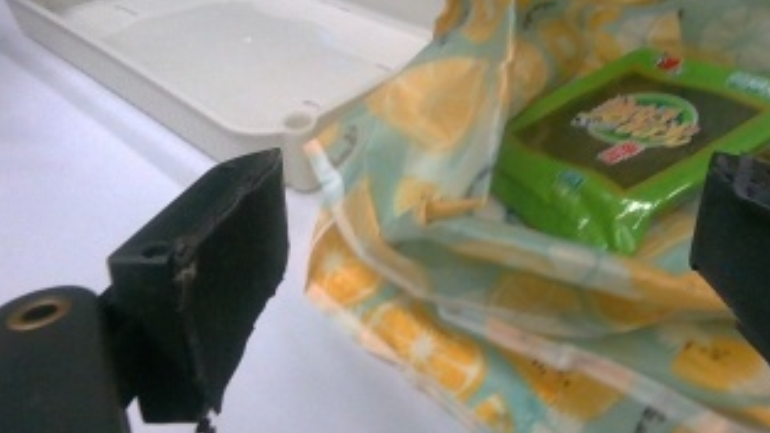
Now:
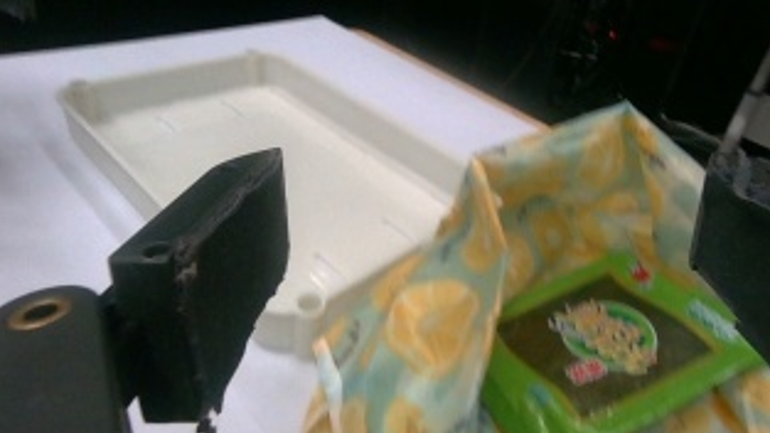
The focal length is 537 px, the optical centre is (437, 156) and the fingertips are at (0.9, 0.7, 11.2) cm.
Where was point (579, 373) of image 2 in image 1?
[613, 155]
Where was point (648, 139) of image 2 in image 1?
out of view
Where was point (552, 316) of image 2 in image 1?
[575, 115]
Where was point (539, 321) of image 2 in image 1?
[561, 121]
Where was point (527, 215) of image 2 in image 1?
[533, 22]
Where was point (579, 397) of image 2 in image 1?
[617, 173]
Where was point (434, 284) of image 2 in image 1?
[434, 64]
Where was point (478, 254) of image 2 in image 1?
[481, 27]
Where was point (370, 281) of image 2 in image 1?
[362, 97]
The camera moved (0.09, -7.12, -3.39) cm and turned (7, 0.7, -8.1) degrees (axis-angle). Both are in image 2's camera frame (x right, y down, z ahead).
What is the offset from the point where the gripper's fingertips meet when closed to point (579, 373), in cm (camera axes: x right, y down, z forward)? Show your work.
In image 1: (613, 155)
Lens distortion: small
Without the rotation = (613, 155) rotated by (-7, -0.7, 8.1) degrees = (601, 245)
Shift in y = 245 − 373 = -128 px
Pixels from centre = 245 − 156 = 89 px
Depth = (focal length × move down − pixels from centre × move ahead) / shift = (537 × (-7.12) − 89 × (-3.39)) / (-128) = (-3823.44 − (-301.71)) / (-128) = -3521.73 / (-128) = 27.5 cm
Right of the camera ≈ 7.4 cm
Down from the camera ≈ 11.2 cm
Offset = (right, down, depth) − fingertips = (7.4, 11.2, 27.5) − (0.9, 0.7, 11.2) = (6.5, 10.5, 16.3) cm
Between the fingers? no
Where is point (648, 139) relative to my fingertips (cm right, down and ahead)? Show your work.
In image 1: out of view, so can't triangulate
Depth by eye ≈ 30.8 cm
Right of the camera = (x − centre x) × depth / focal length = (648 − 437) × 30.8 / 537 = 12.1 cm
Down from the camera = (y − centre y) × depth / focal length = (139 − 156) × 30.8 / 537 = -1.0 cm
Offset = (right, down, depth) − fingertips = (12.1, -1.0, 30.8) − (0.9, 0.7, 11.2) = (11.2, -1.7, 19.6) cm
Between the fingers? no
